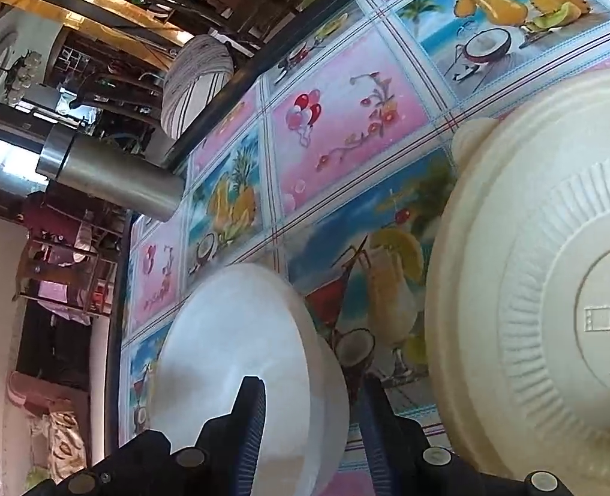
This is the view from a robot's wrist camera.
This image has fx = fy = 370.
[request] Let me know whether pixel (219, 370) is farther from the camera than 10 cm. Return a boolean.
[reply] true
